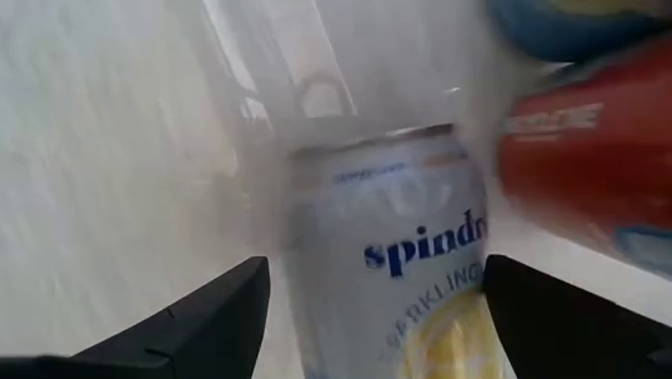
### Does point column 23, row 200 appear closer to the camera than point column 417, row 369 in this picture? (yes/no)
No

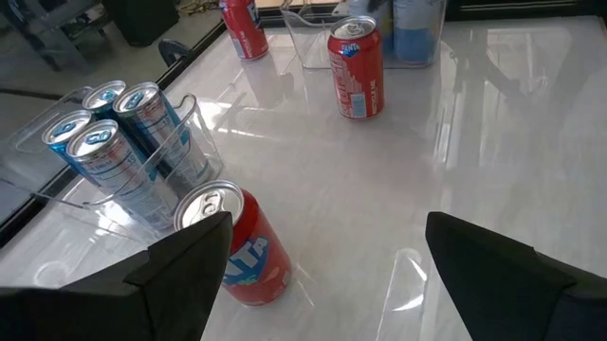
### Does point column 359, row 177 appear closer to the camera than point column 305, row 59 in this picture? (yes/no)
Yes

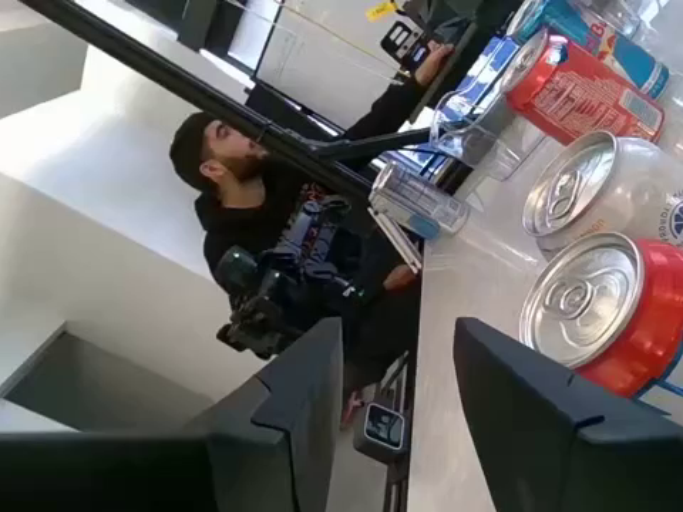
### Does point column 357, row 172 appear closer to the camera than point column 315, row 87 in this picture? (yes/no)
Yes

